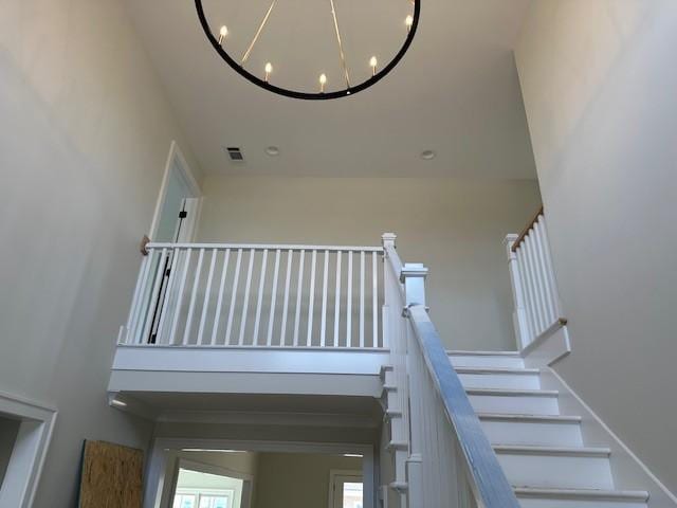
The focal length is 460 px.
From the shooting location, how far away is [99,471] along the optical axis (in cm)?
335

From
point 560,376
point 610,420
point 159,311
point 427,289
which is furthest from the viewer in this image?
point 427,289

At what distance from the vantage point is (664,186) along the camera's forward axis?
2037 millimetres

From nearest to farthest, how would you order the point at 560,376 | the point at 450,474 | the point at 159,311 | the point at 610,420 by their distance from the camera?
the point at 450,474 < the point at 610,420 < the point at 560,376 < the point at 159,311

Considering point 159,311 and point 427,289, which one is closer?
point 159,311

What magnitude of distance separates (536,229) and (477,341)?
192 centimetres

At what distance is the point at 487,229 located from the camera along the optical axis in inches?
220

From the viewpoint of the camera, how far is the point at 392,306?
9.93ft

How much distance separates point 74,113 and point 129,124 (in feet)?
2.65

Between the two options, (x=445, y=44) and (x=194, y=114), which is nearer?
(x=445, y=44)

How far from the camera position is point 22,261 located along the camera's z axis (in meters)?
2.57

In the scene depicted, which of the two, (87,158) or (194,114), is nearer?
(87,158)

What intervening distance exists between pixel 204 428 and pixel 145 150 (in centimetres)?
271

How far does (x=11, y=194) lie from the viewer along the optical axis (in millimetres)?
2451

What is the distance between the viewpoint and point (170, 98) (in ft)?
15.2

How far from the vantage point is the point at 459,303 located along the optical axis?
17.2 ft

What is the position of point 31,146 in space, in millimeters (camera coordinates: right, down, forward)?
(-1733, -606, 2609)

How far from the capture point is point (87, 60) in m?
3.20

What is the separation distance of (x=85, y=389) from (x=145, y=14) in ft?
9.77

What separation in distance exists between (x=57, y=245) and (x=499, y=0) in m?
3.63

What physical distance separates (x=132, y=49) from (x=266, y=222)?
93.3 inches

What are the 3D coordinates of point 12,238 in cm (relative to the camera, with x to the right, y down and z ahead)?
(-175, -8, 248)

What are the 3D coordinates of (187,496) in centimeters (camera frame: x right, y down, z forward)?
(-236, 379, 723)
